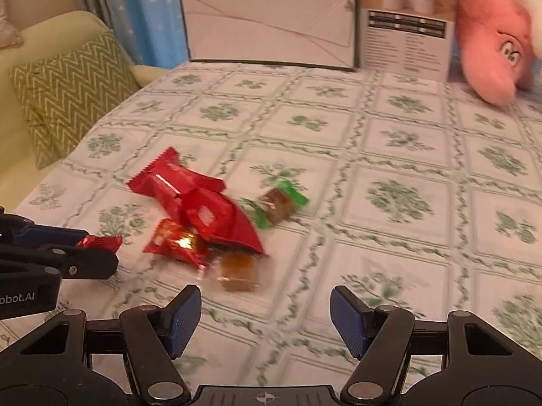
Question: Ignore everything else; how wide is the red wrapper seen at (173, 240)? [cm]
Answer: 2.2 centimetres

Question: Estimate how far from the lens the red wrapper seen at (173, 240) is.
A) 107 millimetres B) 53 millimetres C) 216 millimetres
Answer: C

